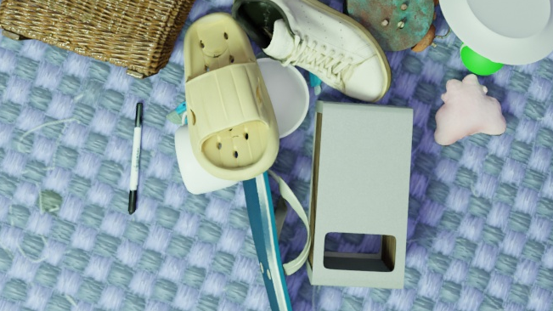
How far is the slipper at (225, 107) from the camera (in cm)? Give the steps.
Opposite edges: (209, 13), (242, 180)
Real size across the line of sight ~ 21.5 cm
Apparent size = sqrt((242 - 209)**2 + (180 - 13)**2) = 170 px
Focal length ~ 780 px
Depth = focal length * real size / apparent size = 780 * 21.5 / 170 = 98.6 cm
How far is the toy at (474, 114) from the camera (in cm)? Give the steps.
Opposite edges: (435, 119), (505, 120)
Real size across the line of sight ~ 9.7 cm
Apparent size = sqrt((505 - 435)**2 + (120 - 119)**2) = 70 px
Depth = focal length * real size / apparent size = 780 * 9.7 / 70 = 108.1 cm
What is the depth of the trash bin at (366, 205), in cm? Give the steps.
Opposite edges: (363, 103), (352, 287)
Real size across the line of sight ~ 24.3 cm
Apparent size = sqrt((363 - 352)**2 + (287 - 103)**2) = 184 px
Depth = focal length * real size / apparent size = 780 * 24.3 / 184 = 103.0 cm
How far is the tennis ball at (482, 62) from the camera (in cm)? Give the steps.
Opposite edges: (461, 46), (503, 67)
Real size across the line of sight ~ 6.5 cm
Apparent size = sqrt((503 - 461)**2 + (67 - 46)**2) = 47 px
Depth = focal length * real size / apparent size = 780 * 6.5 / 47 = 107.9 cm
